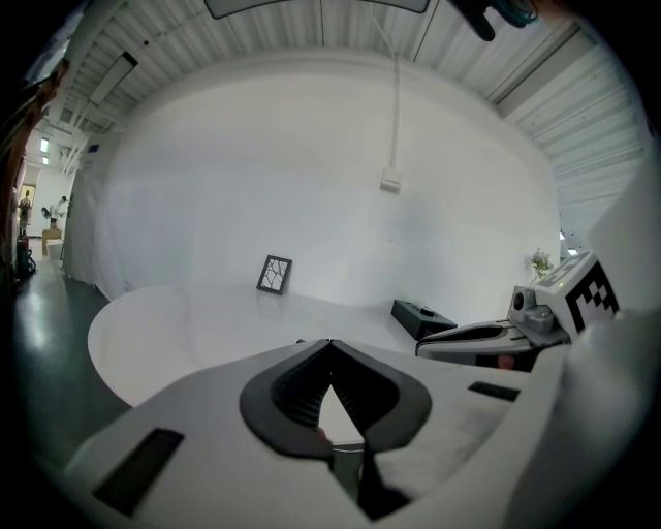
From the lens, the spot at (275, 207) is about 64.7cm away.
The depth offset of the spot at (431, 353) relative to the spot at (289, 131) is -50.6cm.
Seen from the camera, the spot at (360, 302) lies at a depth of 65.7cm.
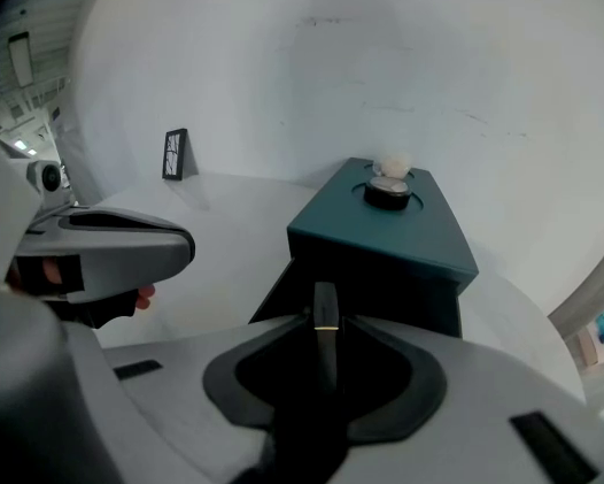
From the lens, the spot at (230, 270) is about 19.7cm away.
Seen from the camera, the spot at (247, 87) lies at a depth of 27.7cm.
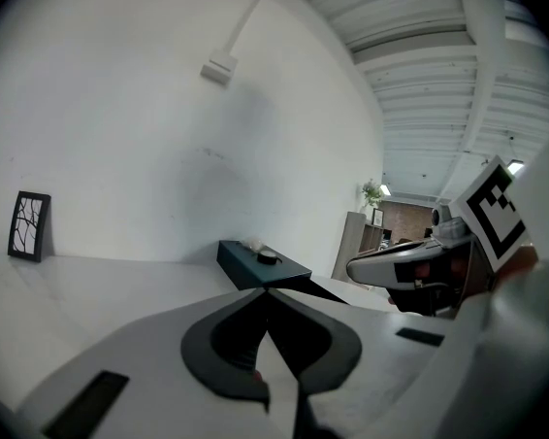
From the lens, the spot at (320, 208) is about 73.9cm away.
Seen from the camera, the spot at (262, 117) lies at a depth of 43.4cm.
